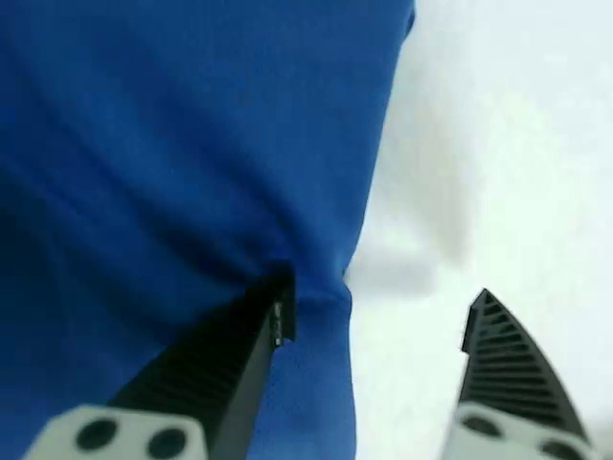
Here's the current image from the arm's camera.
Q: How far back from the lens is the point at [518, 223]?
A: 0.128 m
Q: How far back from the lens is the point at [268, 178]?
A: 0.116 m
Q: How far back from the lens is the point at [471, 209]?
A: 0.126 m
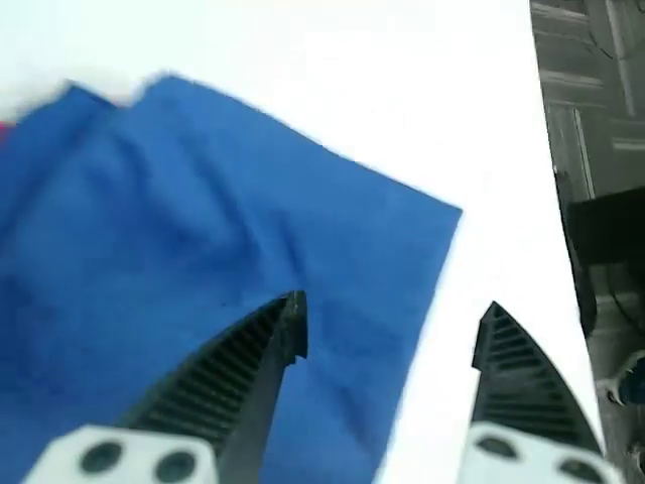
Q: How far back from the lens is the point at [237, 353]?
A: 0.104 m
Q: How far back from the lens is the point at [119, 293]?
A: 0.224 m
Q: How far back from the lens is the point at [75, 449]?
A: 0.072 m
